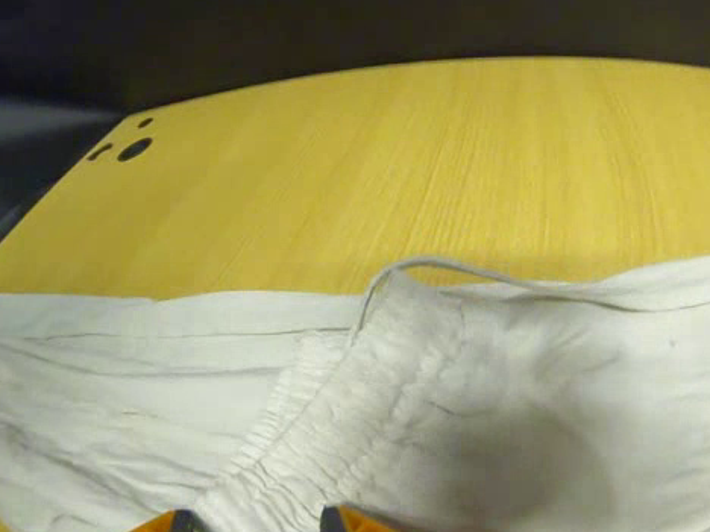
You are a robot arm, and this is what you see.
[request] How far into the scene is the bench at column 487, row 146, counting from the camera?
[reply] about 35.3 cm
[request] From where the camera stands, is pixel column 152, row 34 or pixel column 8, row 103 closer?
[reply] pixel column 152, row 34
[request] Can you tell how far pixel column 219, row 17 is from the camera?
[reply] about 45.4 cm
[request] does pixel column 32, row 135 exceed 45 cm in distance from the camera
[reply] yes
[request] Does the gap between the lens and pixel column 615, row 65 exceed 20 cm?
[reply] yes
[request] Between the bench at column 487, row 146 and pixel column 8, row 103, what's the distance?
[reply] about 67.3 cm
[request] Give me the range from the camera to pixel column 587, row 102.
[reply] about 36.8 cm
[request] Estimate the distance between the camera and pixel column 137, row 231.
[reply] about 41.1 cm
